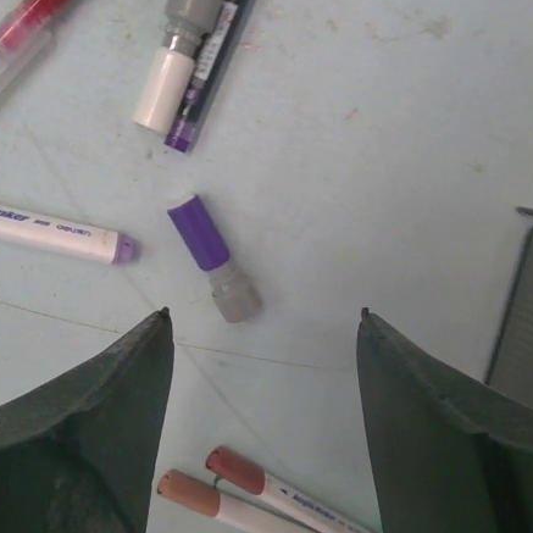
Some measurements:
How much left-right adjustment before the fingers are lined up with the purple-capped marker @ <237, 298>, in mm?
left by 12 mm
How far does the arm still need to advance before the fingertips are even with the purple-capped marker @ <237, 298>, in mm?
approximately 46 mm
